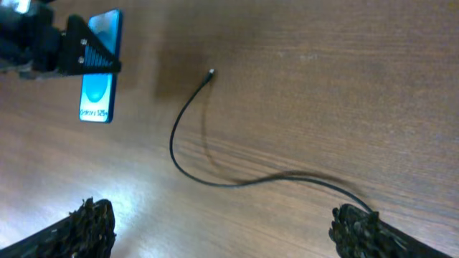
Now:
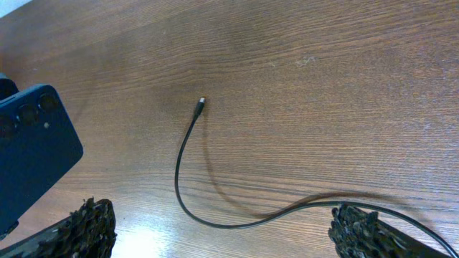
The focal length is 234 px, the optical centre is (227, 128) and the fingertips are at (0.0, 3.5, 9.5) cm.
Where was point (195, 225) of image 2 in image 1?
[178, 180]
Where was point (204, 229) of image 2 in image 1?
[186, 185]
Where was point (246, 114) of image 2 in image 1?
[247, 92]
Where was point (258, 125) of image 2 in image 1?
[256, 103]
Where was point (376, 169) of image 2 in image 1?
[344, 158]
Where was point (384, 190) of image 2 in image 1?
[346, 176]
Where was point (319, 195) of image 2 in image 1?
[292, 171]
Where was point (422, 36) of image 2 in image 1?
[406, 58]
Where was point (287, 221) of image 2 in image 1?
[260, 189]
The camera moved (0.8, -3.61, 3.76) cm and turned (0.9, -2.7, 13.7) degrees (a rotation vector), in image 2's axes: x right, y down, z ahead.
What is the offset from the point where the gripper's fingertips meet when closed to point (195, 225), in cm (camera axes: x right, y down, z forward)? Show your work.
In image 1: (178, 180)
Lens distortion: small
Without the rotation = (178, 180) rotated by (-0.9, 2.7, -13.7) degrees = (203, 192)
Shift in y = 192 - 225 = -33 px
Pixels from centre = 192 - 128 = 64 px
Depth = (focal length * move down - pixels from centre * move ahead) / shift = (234 * (-3.61) - 64 * 3.76) / (-33) = (-844.74 - 240.64) / (-33) = -1085.38 / (-33) = 32.9 cm
Right of the camera = (x - centre x) * depth / focal length = (195 - 227) * 32.9 / 234 = -4.5 cm
Down from the camera = (y - centre y) * depth / focal length = (225 - 128) * 32.9 / 234 = 13.6 cm
Offset = (right, down, depth) - fingertips = (-4.5, 13.6, 32.9) - (0.0, 3.5, 9.5) = (-4.5, 10.1, 23.4) cm
Between the fingers? no
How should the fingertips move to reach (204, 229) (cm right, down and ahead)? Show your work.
In image 1: (186, 185)
Lens distortion: small
Without the rotation = (186, 185) rotated by (-0.9, 2.7, -13.7) degrees = (212, 195)
Shift in y = 195 - 229 = -34 px
Pixels from centre = 195 - 128 = 67 px
Depth = (focal length * move down - pixels from centre * move ahead) / shift = (234 * (-3.61) - 67 * 3.76) / (-34) = (-844.74 - 251.92) / (-34) = -1096.66 / (-34) = 32.3 cm
Right of the camera ≈ -3.2 cm
Down from the camera ≈ 14.2 cm
Offset = (right, down, depth) - fingertips = (-3.2, 14.2, 32.3) - (0.0, 3.5, 9.5) = (-3.2, 10.7, 22.8) cm
Between the fingers? no
